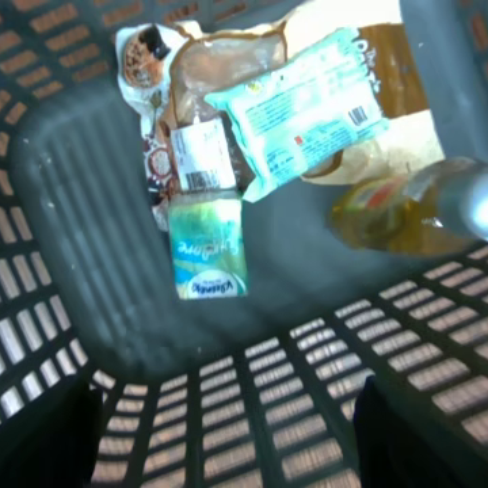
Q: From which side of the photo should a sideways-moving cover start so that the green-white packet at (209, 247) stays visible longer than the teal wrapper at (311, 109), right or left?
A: Right
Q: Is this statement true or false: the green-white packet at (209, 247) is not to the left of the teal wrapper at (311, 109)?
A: False
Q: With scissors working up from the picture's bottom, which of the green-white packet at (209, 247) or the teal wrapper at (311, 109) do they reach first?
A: The green-white packet
